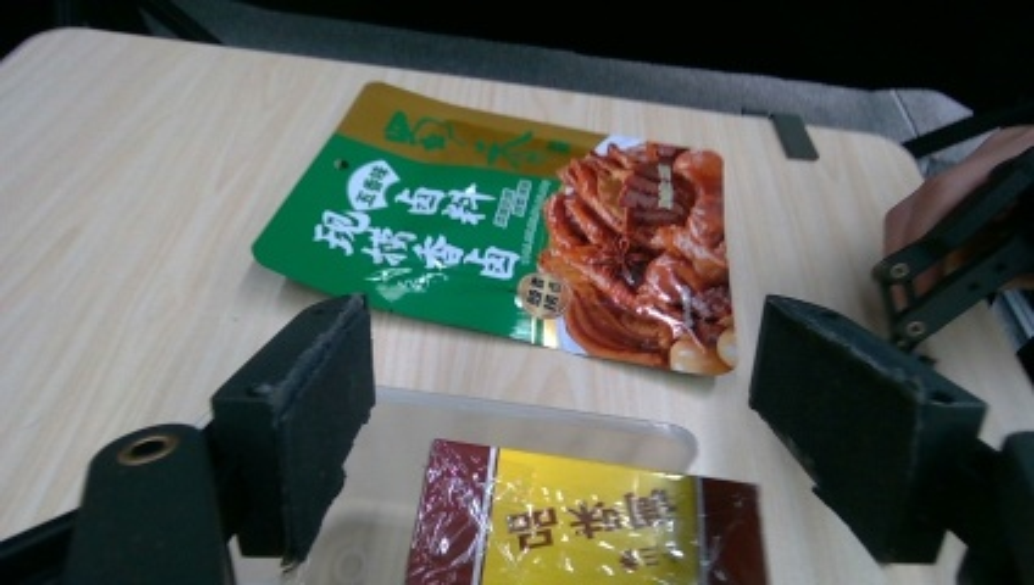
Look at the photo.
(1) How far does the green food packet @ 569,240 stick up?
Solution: ~2.0 cm
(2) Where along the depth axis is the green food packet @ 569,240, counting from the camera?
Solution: ~27.0 cm
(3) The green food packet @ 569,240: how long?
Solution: ~22.4 cm
